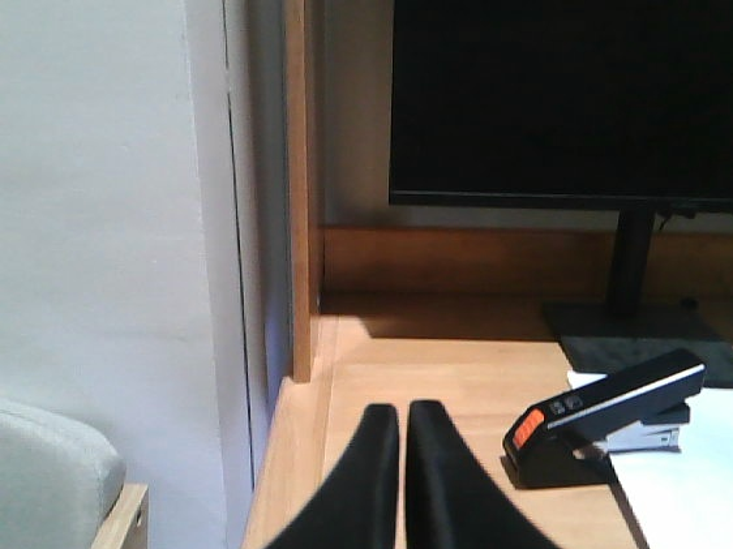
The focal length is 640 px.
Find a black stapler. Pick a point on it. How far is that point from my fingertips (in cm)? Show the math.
Where the fingertips would meet: pixel (404, 446), depth ≈ 12.0 cm
Black stapler: pixel (561, 442), depth ≈ 44.8 cm
Forward = object depth - fingertip depth = 44.8 - 12.0 = 32.8 cm
Right of the fingertips ≈ 10.9 cm
Down from the fingertips ≈ 7.9 cm
Distance = sqrt(forward^2 + right^2 + down^2) = sqrt(32.8^2 + 10.9^2 + 7.9^2) = 35.5 cm
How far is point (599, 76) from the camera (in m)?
0.545
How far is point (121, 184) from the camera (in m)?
0.493
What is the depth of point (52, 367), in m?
0.549
